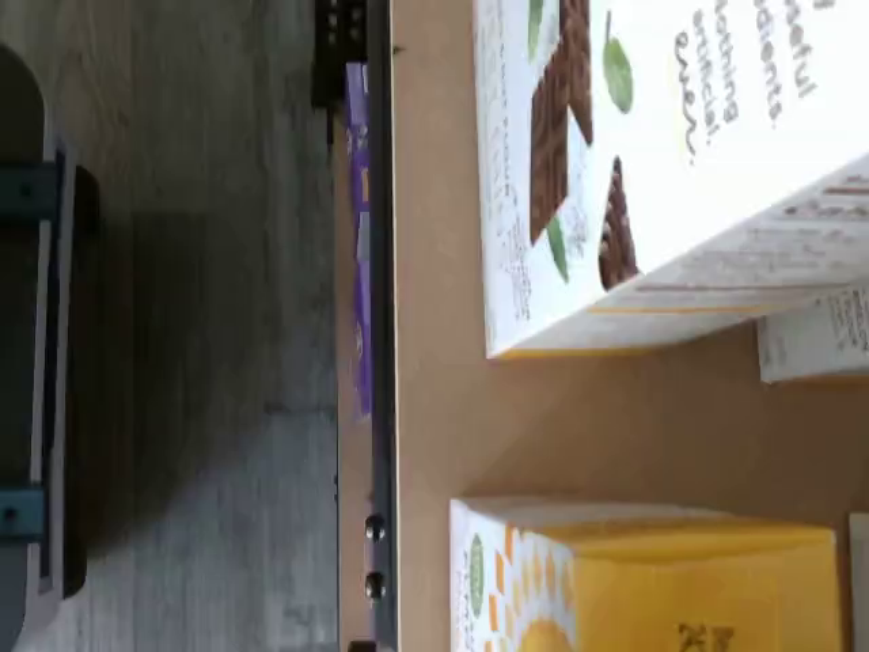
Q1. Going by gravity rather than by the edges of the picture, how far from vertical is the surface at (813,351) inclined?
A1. 2 deg.

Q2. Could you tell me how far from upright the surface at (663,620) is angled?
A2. 85 deg.

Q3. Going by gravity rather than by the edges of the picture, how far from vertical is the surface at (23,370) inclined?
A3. 87 deg.

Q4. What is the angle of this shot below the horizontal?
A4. 79 deg.

